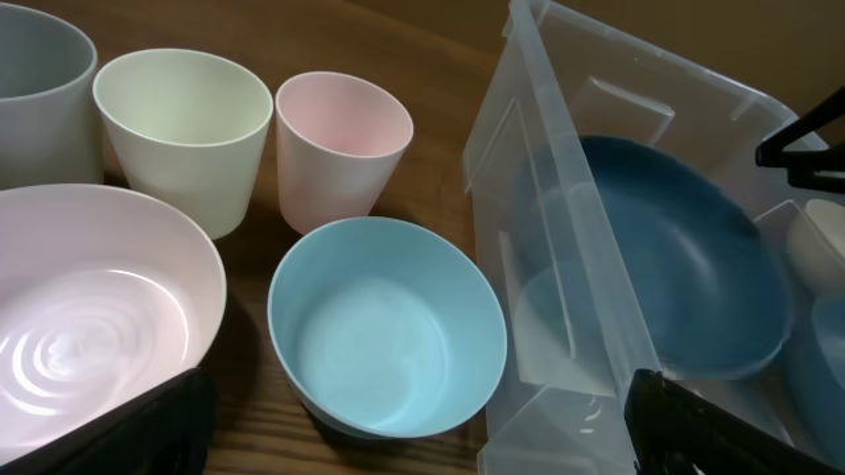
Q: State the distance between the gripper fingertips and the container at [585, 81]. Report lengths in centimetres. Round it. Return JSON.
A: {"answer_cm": 34}
